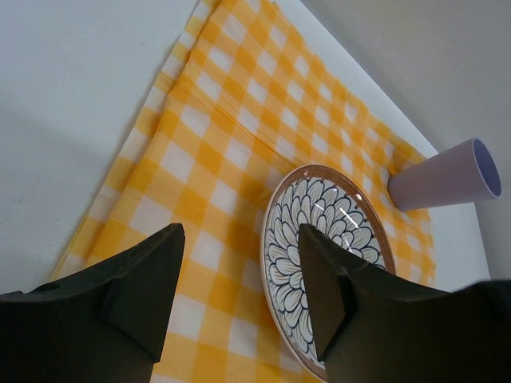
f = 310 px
Q1. Does the cup fall inside the right half of the frame?
(A) yes
(B) no
A1. A

Q2. Suppose a toy car drives from the cup straight to the photo's left side. Does it have to cross the middle of the photo?
(A) yes
(B) no
A2. A

